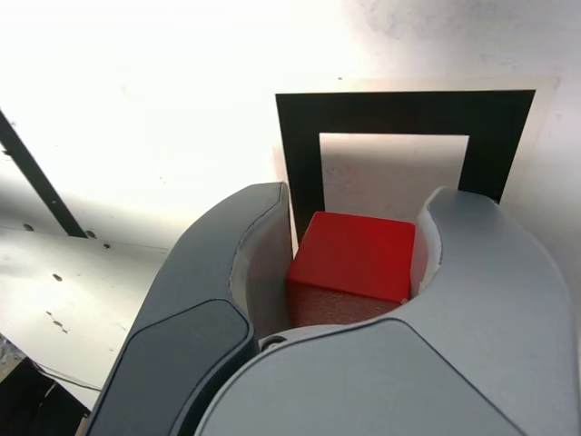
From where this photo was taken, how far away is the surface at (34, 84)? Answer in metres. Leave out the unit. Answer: 0.186
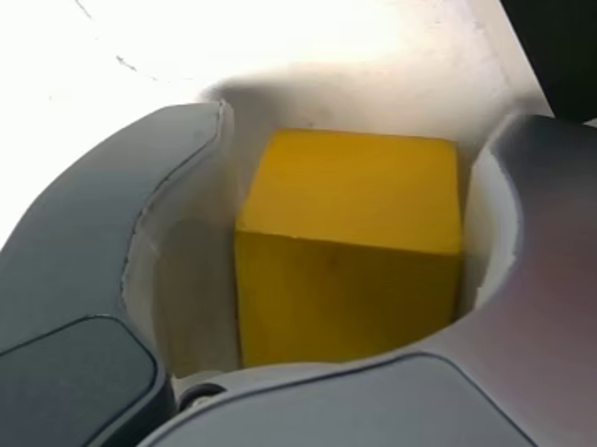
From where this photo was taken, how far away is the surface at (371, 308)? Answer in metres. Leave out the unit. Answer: 0.118
